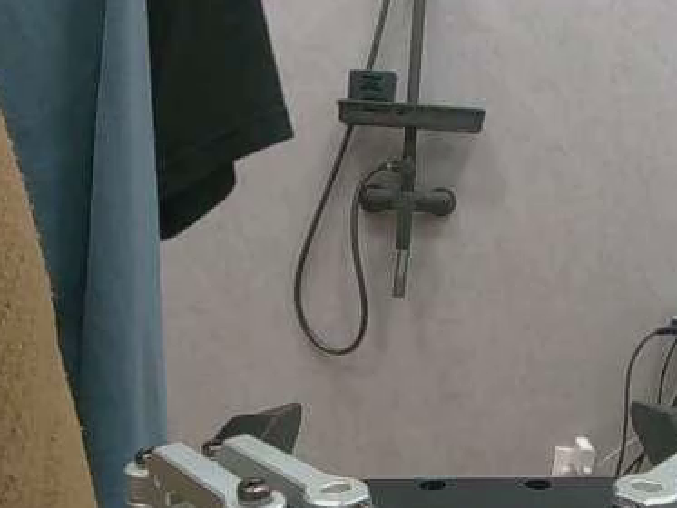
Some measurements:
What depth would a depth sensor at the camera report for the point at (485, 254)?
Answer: Approximately 4.8 feet.
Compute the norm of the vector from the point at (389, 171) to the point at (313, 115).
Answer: About 0.6 feet apart.
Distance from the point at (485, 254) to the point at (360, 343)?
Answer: ~1.0 feet
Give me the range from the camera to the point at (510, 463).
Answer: Close to 4.9 feet.
